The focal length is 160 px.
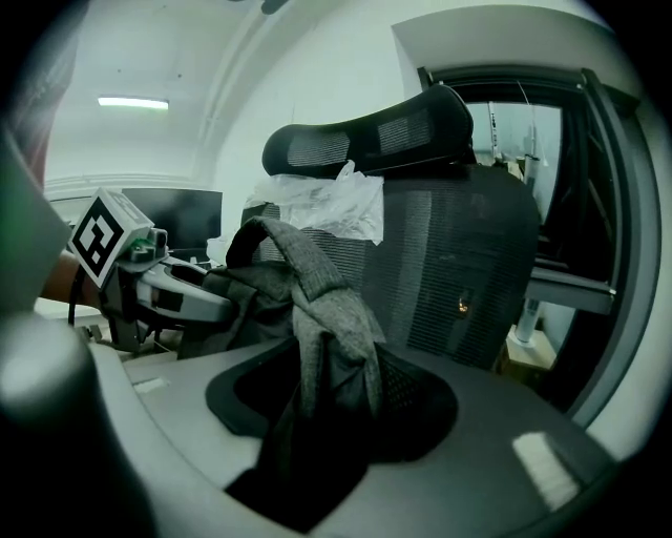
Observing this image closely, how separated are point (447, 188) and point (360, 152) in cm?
16.0

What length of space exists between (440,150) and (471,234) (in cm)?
12.8

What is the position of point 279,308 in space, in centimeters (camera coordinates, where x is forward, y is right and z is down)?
(13.1, -4.7, 3.8)

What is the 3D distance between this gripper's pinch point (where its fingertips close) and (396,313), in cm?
15.7

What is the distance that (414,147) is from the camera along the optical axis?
198 millimetres

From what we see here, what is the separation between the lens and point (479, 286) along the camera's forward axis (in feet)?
0.526

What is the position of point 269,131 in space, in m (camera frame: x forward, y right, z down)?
(0.830, -0.431, -0.885)

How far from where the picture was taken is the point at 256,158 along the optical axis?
96.6cm

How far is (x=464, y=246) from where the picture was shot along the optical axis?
0.560 ft

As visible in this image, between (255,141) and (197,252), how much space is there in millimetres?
953

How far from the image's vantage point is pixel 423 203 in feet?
0.664

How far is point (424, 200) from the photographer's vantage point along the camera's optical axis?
201 mm

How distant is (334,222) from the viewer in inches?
9.58

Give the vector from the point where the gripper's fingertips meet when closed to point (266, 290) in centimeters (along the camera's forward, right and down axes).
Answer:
(3.1, -5.5, -3.0)

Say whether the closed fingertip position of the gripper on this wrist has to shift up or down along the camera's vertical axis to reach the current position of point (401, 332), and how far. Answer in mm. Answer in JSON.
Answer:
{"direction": "down", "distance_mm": 49}

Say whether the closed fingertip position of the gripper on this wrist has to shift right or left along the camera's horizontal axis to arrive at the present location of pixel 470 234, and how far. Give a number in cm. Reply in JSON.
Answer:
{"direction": "right", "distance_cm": 18.3}

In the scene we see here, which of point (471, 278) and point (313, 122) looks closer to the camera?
point (471, 278)

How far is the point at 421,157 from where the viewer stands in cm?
19.5

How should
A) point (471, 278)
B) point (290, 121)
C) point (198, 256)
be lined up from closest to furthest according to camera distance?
point (471, 278), point (290, 121), point (198, 256)

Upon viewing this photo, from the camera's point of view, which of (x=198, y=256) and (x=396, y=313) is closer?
(x=396, y=313)

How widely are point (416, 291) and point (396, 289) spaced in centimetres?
2.9

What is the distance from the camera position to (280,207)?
0.972 feet

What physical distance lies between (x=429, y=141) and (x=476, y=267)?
19.1cm

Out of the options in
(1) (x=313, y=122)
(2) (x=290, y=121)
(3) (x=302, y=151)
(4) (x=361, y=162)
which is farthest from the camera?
(2) (x=290, y=121)

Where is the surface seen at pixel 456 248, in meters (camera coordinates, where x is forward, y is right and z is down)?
(0.178, 0.159, -0.022)

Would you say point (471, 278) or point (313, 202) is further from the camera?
point (313, 202)

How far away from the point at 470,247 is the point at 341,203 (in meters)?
0.196
